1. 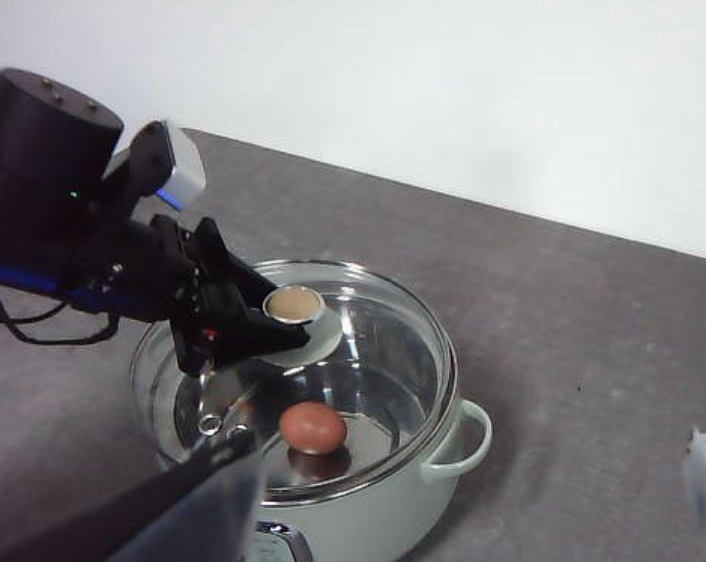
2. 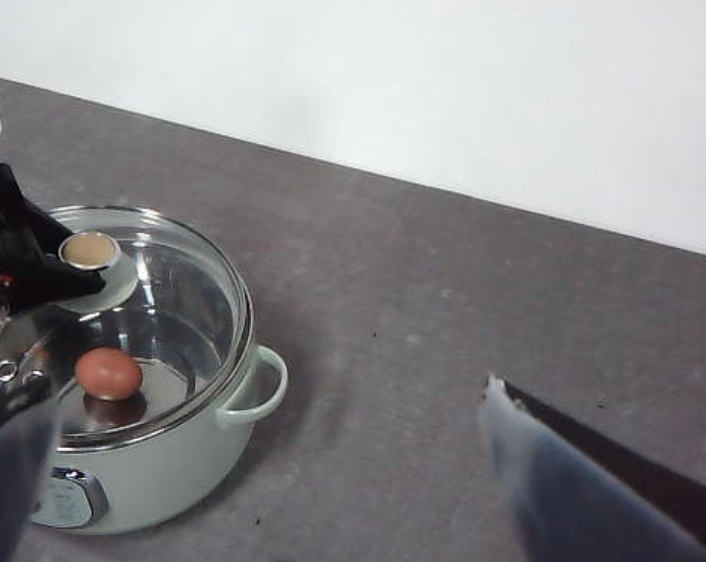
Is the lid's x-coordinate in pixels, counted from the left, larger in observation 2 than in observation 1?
No

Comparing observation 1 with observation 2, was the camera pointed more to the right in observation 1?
No

